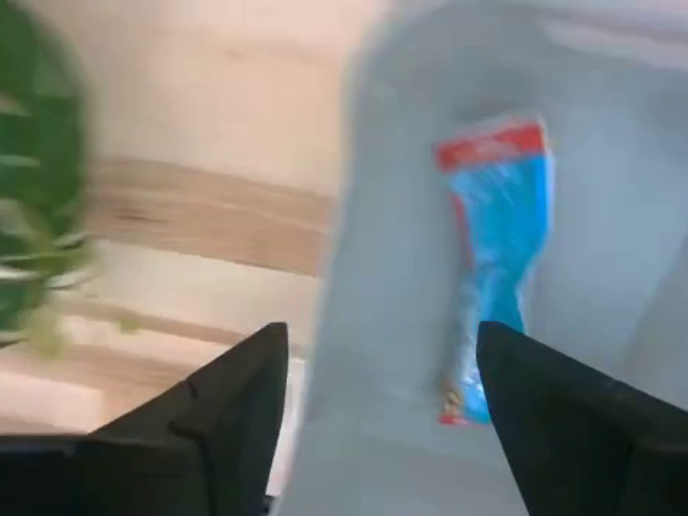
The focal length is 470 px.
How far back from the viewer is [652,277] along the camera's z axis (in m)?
0.19

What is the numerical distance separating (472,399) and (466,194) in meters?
0.09

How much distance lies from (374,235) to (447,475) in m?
0.14

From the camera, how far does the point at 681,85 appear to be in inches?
6.29

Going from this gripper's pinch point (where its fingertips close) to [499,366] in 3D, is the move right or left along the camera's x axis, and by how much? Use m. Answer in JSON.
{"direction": "right", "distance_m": 0.022}

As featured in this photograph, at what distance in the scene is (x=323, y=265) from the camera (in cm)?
20.0

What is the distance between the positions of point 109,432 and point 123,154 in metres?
0.15

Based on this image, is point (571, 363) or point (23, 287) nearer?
point (571, 363)

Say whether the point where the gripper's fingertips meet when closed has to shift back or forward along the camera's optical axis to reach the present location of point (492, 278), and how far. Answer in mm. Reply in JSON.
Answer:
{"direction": "forward", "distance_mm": 64}

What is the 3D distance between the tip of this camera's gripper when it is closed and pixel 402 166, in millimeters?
90

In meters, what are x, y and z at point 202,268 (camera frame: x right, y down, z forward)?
(-0.063, 0.005, 0.206)

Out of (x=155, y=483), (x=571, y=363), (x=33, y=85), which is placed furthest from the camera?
(x=33, y=85)

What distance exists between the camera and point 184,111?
179 millimetres

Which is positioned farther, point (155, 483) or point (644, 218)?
point (644, 218)

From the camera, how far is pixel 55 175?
0.15 metres

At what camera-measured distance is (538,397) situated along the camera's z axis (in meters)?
0.08

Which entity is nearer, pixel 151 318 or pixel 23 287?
pixel 23 287

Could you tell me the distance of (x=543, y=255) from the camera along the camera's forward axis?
187 mm

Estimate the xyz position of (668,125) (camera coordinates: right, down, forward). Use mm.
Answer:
(115, -47, 164)

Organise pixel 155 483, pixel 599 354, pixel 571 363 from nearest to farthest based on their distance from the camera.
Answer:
pixel 155 483, pixel 571 363, pixel 599 354

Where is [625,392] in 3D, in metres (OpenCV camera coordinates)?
(0.044, 0.021, 0.072)

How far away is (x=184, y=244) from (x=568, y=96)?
0.16 m

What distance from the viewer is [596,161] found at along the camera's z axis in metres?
0.17

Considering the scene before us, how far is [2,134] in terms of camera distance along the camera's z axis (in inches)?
5.42

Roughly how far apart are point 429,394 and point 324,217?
0.327 ft

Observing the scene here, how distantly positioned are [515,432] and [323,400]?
0.15 meters

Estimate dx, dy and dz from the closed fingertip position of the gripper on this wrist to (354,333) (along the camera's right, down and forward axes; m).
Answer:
(-0.005, 0.015, 0.102)
